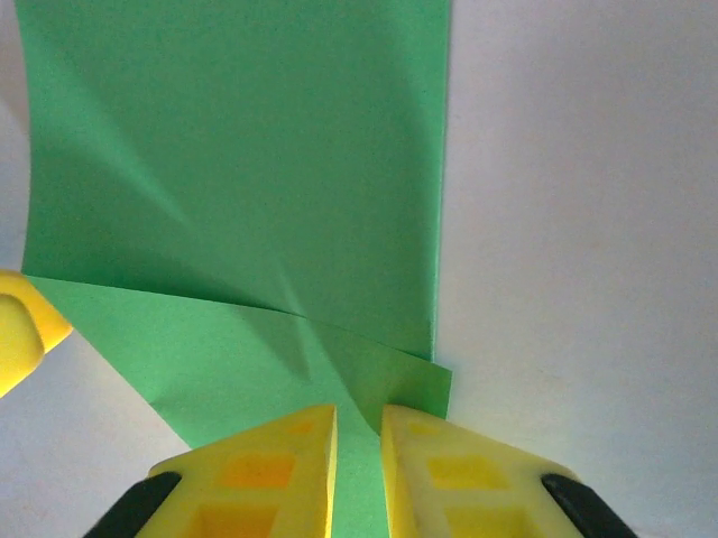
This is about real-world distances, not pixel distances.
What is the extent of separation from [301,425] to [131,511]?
0.032 metres

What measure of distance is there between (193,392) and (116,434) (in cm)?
5.5

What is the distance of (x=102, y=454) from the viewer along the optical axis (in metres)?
0.158

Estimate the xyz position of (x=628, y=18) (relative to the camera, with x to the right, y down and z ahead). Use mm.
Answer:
(34, -31, 55)

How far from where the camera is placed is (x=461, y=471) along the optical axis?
0.072 meters

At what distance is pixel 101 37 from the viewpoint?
9.3 cm

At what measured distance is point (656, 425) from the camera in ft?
0.228

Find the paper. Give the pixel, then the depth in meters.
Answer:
[224, 168], 0.090 meters

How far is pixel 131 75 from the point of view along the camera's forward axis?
3.64 inches

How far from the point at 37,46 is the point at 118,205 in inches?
1.59

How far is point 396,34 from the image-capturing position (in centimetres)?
6.7

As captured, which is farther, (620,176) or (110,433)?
(110,433)

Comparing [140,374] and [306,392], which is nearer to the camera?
[306,392]

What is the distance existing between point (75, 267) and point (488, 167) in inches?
4.49

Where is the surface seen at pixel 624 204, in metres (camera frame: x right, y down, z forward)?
(0.038, -0.009, 0.061)

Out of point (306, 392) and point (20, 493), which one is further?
point (20, 493)

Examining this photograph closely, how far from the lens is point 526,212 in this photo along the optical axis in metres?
0.067

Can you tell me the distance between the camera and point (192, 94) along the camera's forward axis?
0.087 meters
